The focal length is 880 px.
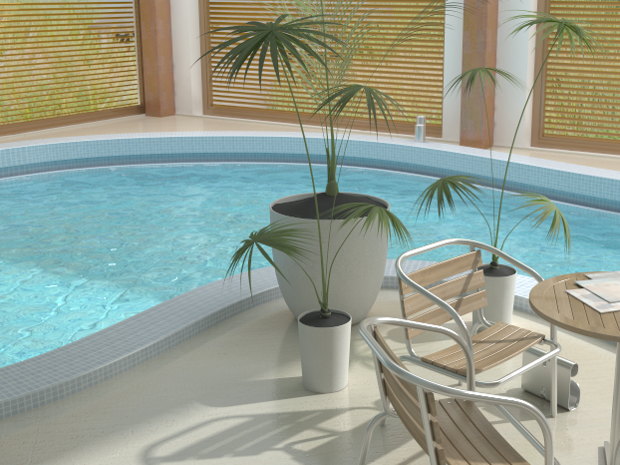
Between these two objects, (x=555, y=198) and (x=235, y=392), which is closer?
(x=235, y=392)

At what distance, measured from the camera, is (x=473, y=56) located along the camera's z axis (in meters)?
9.85

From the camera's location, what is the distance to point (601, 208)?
8379 mm

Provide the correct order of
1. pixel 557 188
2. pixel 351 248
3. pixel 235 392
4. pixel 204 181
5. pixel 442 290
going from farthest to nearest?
pixel 204 181 → pixel 557 188 → pixel 351 248 → pixel 235 392 → pixel 442 290

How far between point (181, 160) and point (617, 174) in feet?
17.0

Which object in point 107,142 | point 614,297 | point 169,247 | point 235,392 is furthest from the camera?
point 107,142

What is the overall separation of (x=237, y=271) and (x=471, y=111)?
445 cm

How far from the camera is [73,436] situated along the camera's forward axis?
3.75 metres

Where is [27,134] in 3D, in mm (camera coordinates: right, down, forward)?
(-3526, -1234, 11322)

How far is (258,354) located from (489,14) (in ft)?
21.1

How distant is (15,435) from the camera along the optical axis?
12.4ft

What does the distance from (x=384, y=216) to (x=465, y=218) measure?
13.4ft

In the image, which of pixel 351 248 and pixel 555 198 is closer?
pixel 351 248

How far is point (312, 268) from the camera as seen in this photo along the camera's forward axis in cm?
463

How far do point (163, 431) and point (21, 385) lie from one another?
0.74 m

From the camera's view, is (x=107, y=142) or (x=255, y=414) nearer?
(x=255, y=414)

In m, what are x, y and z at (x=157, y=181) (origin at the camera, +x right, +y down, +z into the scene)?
(-1.66, -0.57, 9.81)

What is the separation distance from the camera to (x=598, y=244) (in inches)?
283

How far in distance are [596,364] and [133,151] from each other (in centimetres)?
741

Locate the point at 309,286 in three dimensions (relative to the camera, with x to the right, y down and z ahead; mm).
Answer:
(-1, 285, 4675)

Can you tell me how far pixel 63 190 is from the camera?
943 centimetres

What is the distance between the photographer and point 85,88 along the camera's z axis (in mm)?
17452

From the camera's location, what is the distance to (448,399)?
3.16 meters
